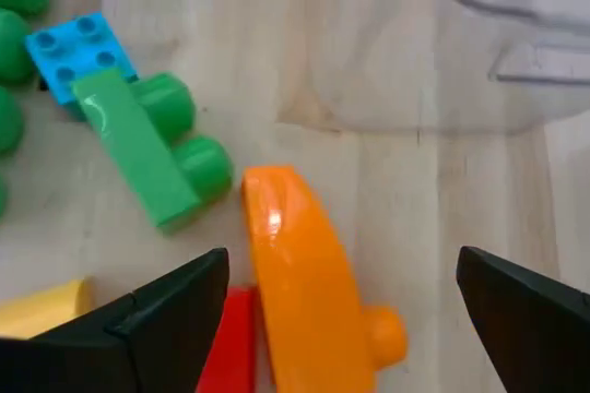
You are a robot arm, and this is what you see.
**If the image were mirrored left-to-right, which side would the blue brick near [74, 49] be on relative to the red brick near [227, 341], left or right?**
right

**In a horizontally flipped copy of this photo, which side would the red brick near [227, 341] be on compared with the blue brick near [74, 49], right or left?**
left

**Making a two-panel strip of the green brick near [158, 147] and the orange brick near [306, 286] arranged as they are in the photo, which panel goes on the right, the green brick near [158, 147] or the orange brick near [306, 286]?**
the orange brick

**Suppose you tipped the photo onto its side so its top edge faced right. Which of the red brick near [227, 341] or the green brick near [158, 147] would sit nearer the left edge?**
the red brick

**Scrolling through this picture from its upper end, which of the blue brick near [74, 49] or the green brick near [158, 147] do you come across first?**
the blue brick

